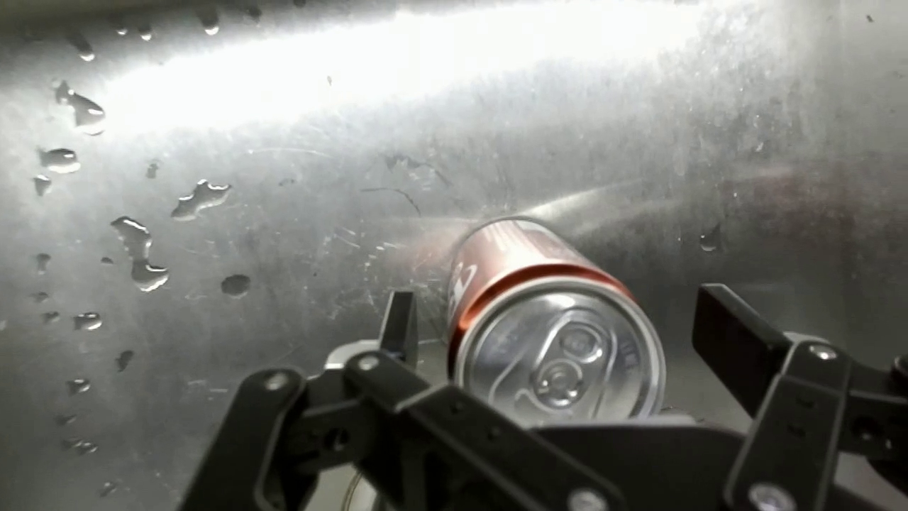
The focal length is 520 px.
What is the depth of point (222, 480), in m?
0.083
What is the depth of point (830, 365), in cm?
11.3
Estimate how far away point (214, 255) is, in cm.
21.4
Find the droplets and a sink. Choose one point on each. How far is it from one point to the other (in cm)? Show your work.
Droplets: pixel (63, 162), depth ~ 20.4 cm
Sink: pixel (425, 64), depth ~ 20.6 cm
Gap in the image plane ~ 14.7 cm
Depth gap = 20.6 - 20.4 = 0.2 cm
Straight-line distance = sqrt(gap in the image plane**2 + depth gap**2) = sqrt(14.7**2 + 0.2**2) = 14.7 cm
